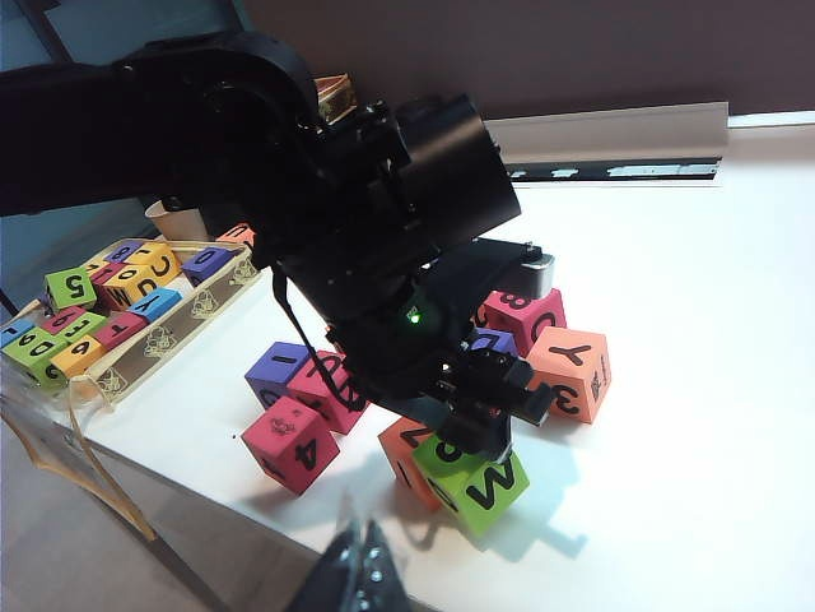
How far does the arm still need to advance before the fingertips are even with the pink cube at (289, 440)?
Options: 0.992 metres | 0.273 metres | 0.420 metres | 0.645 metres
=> 0.273 metres
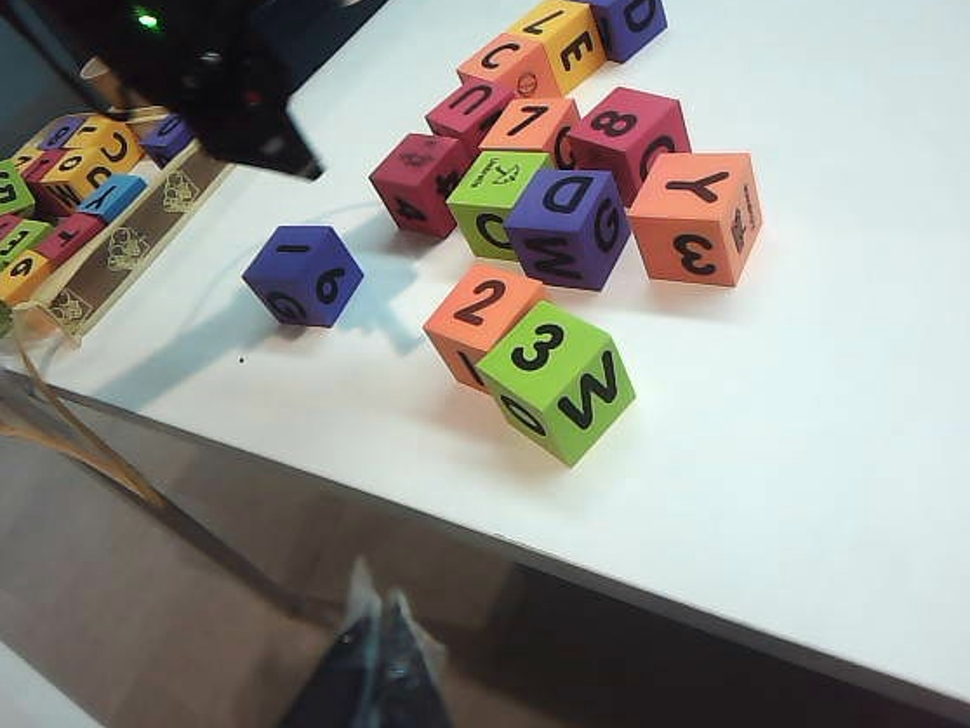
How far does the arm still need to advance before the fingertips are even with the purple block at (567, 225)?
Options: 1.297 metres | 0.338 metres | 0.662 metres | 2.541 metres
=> 0.338 metres
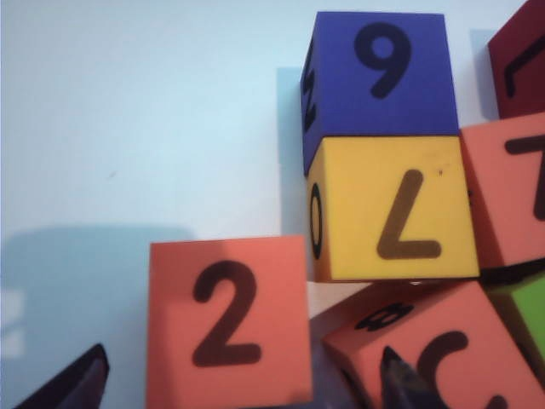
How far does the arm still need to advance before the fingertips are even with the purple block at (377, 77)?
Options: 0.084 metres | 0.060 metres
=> 0.084 metres
